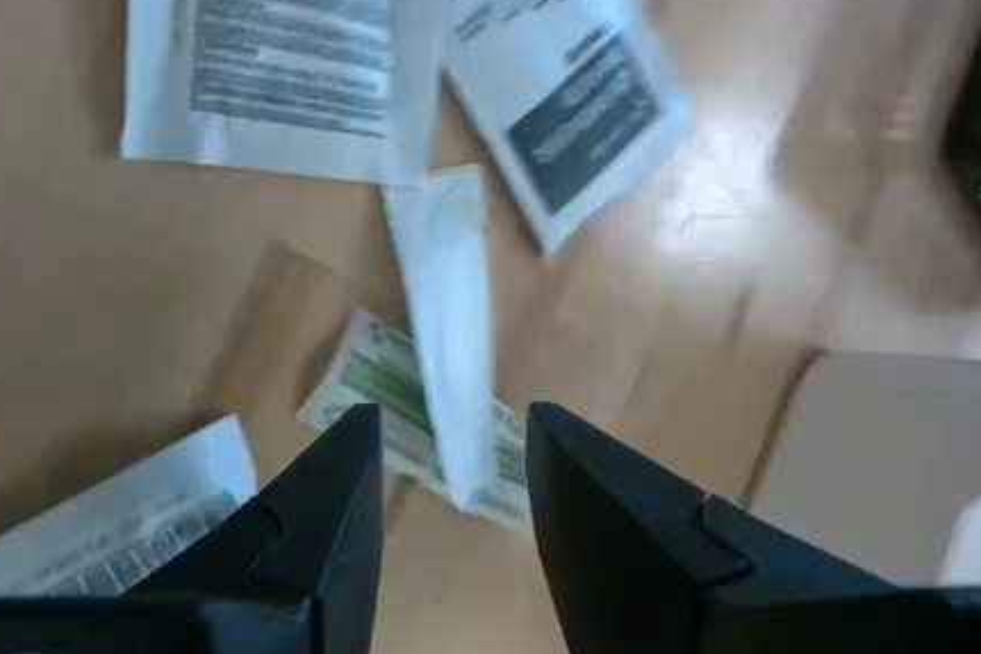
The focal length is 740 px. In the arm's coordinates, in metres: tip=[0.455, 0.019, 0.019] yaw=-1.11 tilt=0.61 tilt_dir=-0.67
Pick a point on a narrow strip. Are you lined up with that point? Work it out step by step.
Narrow strip: pixel (442, 322)
Spot straight below the gripper: (374, 404)
Offset right in the image ~ 0.012 m
Offset up in the image ~ 0.014 m
Image right, in the arm's axes = (cos(yaw), sin(yaw)) = (cos(-1.11), sin(-1.11)) = (0.445, -0.896)
Image up, in the arm's axes = (-sin(yaw), cos(yaw)) = (0.896, 0.445)
Move = offset right * image right + offset up * image up = 0.012 * (0.445, -0.896) + 0.014 * (0.896, 0.445) = (0.018, -0.005) m
Goal = tip + move = (0.455, 0.019) + (0.018, -0.005) = (0.473, 0.014) m
Distance to move = sqrt(0.018**2 + (-0.005)**2) = 0.019 m
Lined up (within 0.02 m)? 0.019 < 0.02, so yes
